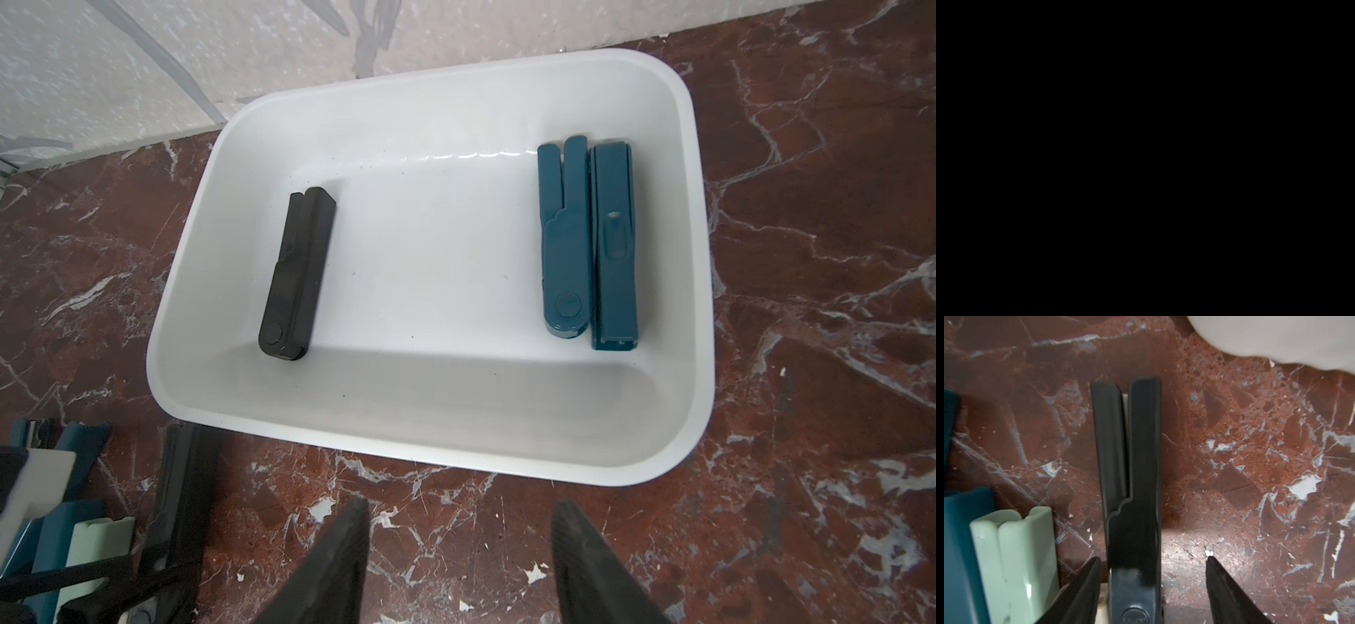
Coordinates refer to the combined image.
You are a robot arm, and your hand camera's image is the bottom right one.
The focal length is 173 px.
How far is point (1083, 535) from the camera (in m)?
0.122
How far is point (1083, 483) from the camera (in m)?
0.118
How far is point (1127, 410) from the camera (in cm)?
8.9
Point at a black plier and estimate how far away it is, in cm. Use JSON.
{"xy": [1131, 475], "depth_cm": 9.2}
